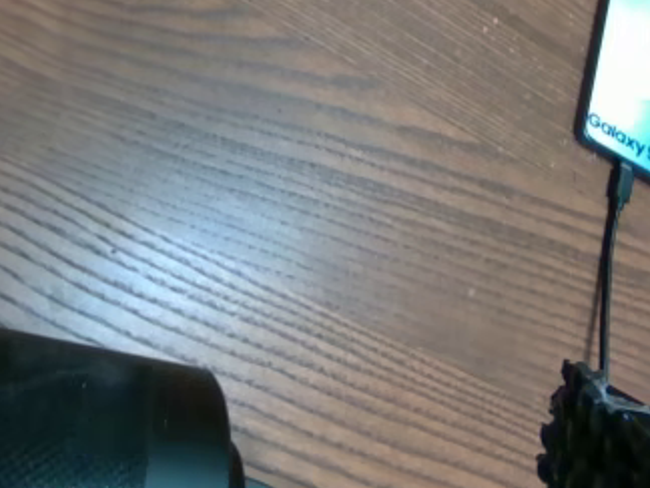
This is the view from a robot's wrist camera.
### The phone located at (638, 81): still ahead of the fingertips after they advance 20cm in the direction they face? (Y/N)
Y

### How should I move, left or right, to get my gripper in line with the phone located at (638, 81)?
right

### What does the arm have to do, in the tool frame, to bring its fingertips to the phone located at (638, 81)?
right 24.1cm; down 5.3cm; forward 31.5cm

